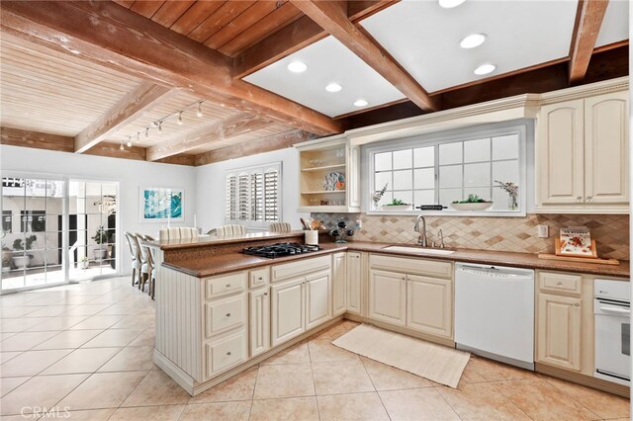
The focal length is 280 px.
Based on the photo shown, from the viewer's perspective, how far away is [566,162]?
2502 mm

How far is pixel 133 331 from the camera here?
3264 millimetres

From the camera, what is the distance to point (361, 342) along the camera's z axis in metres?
2.99

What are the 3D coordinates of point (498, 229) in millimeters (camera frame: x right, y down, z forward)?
(1961, 207, 3051)

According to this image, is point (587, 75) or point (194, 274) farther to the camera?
point (587, 75)

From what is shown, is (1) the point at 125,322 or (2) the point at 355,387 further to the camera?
(1) the point at 125,322

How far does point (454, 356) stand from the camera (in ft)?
8.84

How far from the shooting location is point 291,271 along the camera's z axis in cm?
284

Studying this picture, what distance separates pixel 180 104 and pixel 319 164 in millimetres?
2110

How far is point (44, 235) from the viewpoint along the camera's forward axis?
5.13 m

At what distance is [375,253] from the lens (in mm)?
3305

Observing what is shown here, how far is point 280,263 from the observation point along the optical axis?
8.96 feet

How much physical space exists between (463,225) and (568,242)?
3.01 feet

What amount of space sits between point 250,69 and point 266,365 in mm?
2599

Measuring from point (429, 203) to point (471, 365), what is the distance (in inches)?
71.4

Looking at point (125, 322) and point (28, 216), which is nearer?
point (125, 322)

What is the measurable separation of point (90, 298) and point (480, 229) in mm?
5634

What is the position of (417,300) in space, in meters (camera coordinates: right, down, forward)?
(1.07, 0.95, 2.99)

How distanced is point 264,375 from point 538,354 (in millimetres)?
2323

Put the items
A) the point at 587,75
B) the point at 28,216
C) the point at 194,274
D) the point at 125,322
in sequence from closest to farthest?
the point at 194,274, the point at 587,75, the point at 125,322, the point at 28,216

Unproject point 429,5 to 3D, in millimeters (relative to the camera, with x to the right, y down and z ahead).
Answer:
(680, -1233, 1706)

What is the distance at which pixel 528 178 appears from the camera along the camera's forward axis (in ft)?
9.49

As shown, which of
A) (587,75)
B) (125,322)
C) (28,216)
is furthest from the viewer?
(28,216)
